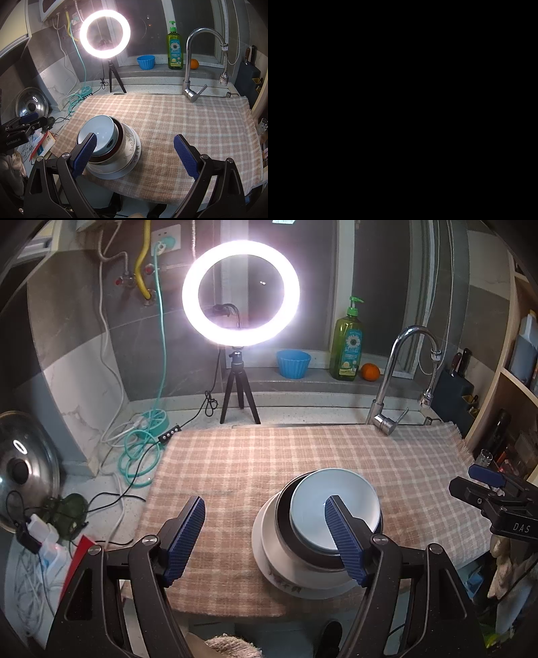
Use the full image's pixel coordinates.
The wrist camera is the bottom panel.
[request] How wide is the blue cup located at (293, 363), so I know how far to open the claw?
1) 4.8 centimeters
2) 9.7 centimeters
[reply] 2
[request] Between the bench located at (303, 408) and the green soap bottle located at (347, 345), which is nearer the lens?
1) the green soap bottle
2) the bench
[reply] 1
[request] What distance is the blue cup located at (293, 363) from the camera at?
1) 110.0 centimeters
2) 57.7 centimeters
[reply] 2
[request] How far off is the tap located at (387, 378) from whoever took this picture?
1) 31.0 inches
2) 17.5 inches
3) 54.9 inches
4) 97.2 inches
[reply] 2
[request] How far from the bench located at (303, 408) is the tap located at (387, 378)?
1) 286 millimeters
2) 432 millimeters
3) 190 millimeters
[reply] 1
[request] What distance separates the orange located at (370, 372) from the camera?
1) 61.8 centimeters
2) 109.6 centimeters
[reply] 1
